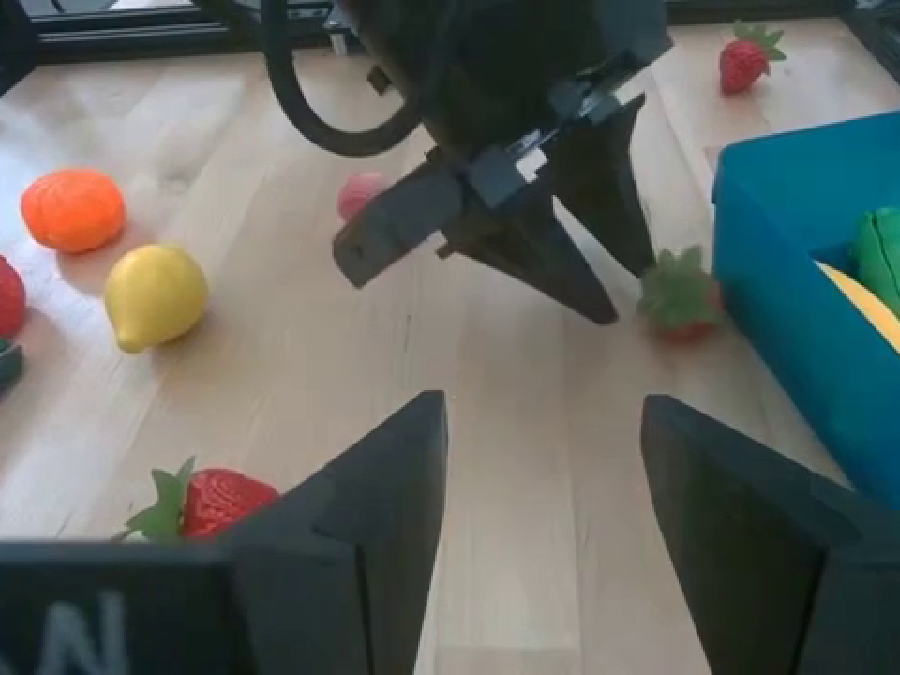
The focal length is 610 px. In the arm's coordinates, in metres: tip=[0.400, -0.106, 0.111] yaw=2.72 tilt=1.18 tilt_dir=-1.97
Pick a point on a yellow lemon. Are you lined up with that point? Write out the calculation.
Yellow lemon: pixel (154, 293)
Spot straight below the gripper: (538, 671)
Offset right in the picture ≈ -0.167 m
Offset up in the picture ≈ 0.148 m
Picture right, in the arm's axes = (cos(yaw), sin(yaw)) = (cos(2.72), sin(2.72)) = (-0.912, 0.409)
Picture up, in the arm's axes = (-sin(yaw), cos(yaw)) = (-0.409, -0.912)
Move = offset right × picture right + offset up × picture up = -0.167 × (-0.912, 0.409) + 0.148 × (-0.409, -0.912) = (0.092, -0.203) m
New position = tip + move = (0.400, -0.106) + (0.092, -0.203) = (0.492, -0.309) m
Length of the move = √(0.092² + (-0.203)²) = 0.223 m
Lined up (within 0.02 m)? 0.223 ≥ 0.02, so no
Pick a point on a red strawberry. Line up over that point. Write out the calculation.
Red strawberry: pixel (745, 57)
Spot straight below the gripper: (538, 671)
Offset right in the picture ≈ 0.162 m
Offset up in the picture ≈ 0.363 m
Picture right, in the arm's axes = (cos(yaw), sin(yaw)) = (cos(2.72), sin(2.72)) = (-0.912, 0.409)
Picture up, in the arm's axes = (-sin(yaw), cos(yaw)) = (-0.409, -0.912)
Move = offset right × picture right + offset up × picture up = 0.162 × (-0.912, 0.409) + 0.363 × (-0.409, -0.912) = (-0.296, -0.265) m
New position = tip + move = (0.400, -0.106) + (-0.296, -0.265) = (0.104, -0.371) m
Length of the move = √((-0.296)² + (-0.265)²) = 0.397 m
Lined up before the move (within 0.02 m)? 0.397 ≥ 0.02, so no
